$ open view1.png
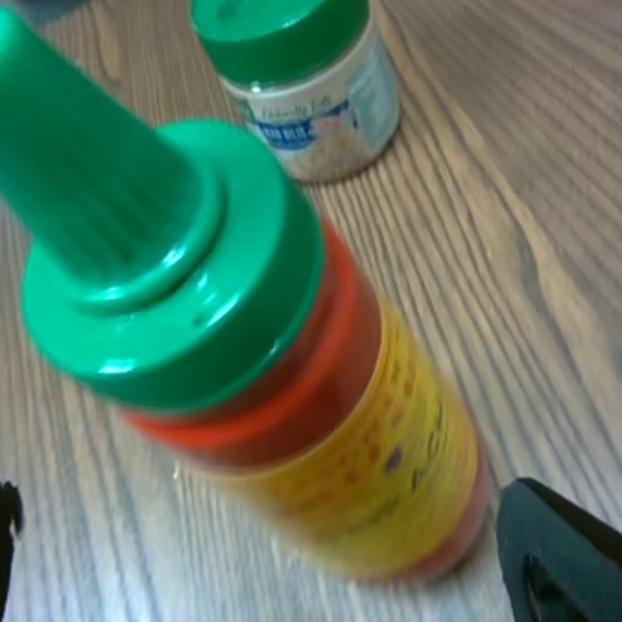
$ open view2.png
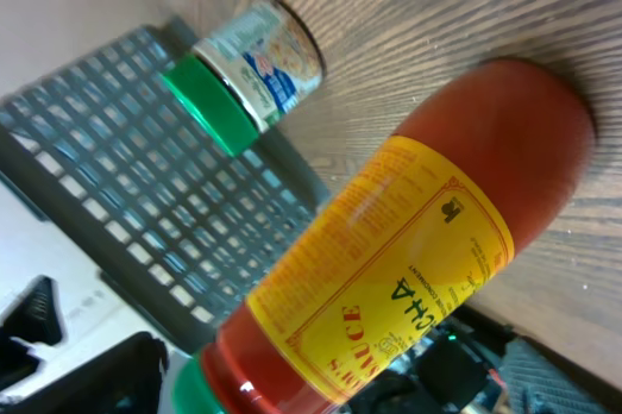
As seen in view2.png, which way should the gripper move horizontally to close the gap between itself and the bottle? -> right
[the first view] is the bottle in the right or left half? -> left
